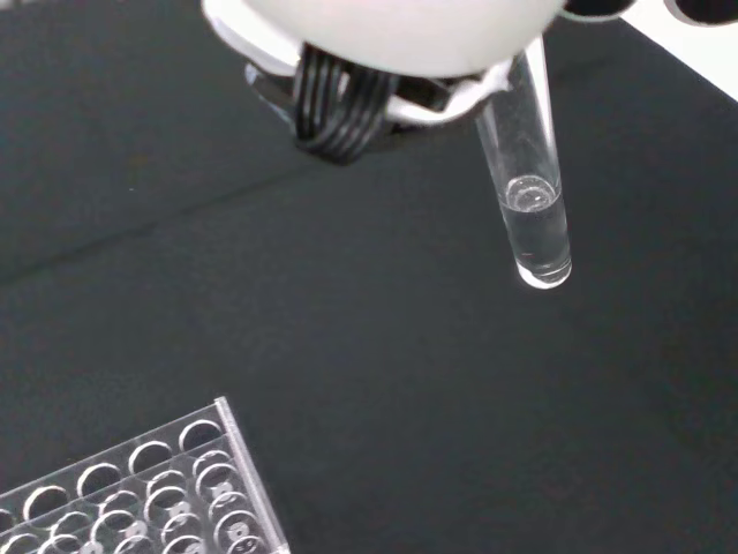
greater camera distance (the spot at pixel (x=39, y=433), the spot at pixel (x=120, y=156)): The spot at pixel (x=120, y=156)
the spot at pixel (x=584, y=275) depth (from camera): 49.6cm
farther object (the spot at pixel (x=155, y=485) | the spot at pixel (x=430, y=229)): The spot at pixel (x=430, y=229)
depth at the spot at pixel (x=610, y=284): 49.1cm
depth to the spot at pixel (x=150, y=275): 49.0cm
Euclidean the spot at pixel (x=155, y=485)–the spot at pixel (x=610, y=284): 32.2cm
